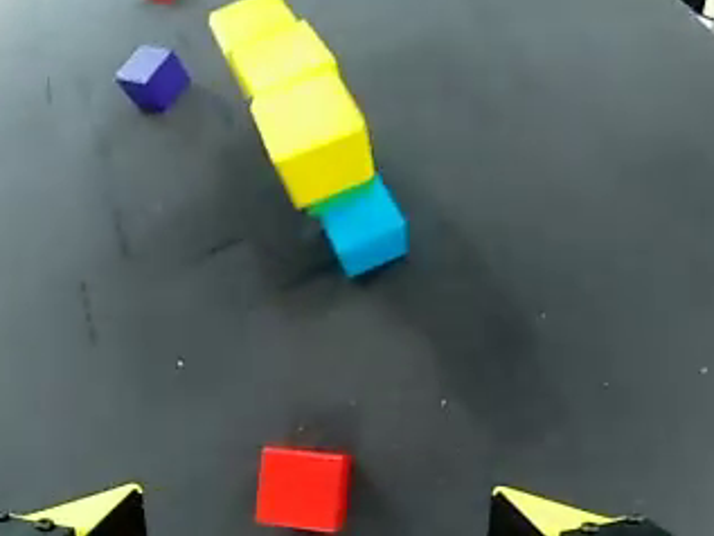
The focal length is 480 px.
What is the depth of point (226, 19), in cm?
16.4
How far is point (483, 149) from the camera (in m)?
0.225
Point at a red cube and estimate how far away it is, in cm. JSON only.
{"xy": [300, 480], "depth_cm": 16.8}
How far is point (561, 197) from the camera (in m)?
0.209
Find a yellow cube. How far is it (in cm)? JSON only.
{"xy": [309, 120], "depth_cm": 14.0}
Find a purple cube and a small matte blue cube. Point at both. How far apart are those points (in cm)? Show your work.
Purple cube: pixel (154, 75), depth ~ 24.8 cm
Small matte blue cube: pixel (366, 226), depth ~ 19.1 cm
Offset in the image plane ~ 16.1 cm
Depth offset = 24.8 - 19.1 = 5.7 cm
Straight-line distance = sqrt(offset in the image plane**2 + depth offset**2) = sqrt(16.1**2 + 5.7**2) = 17.1 cm
